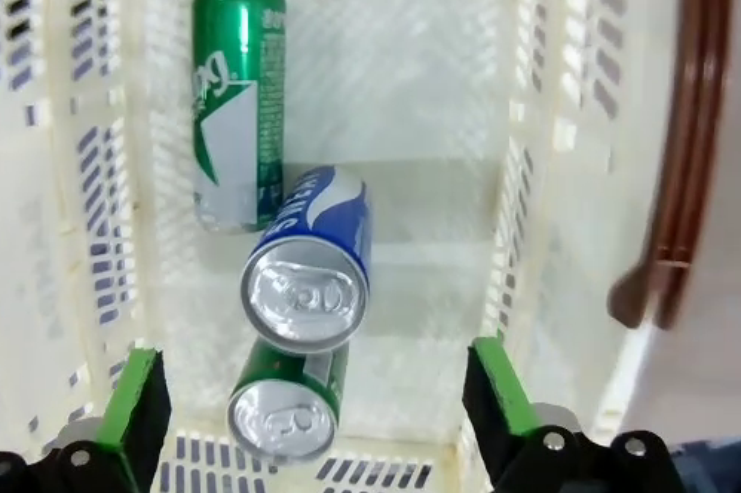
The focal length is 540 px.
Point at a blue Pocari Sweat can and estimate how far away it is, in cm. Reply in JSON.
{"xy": [305, 284], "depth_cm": 21.0}
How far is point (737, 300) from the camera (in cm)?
31.9
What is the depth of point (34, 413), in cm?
23.0
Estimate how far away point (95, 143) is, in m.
0.289
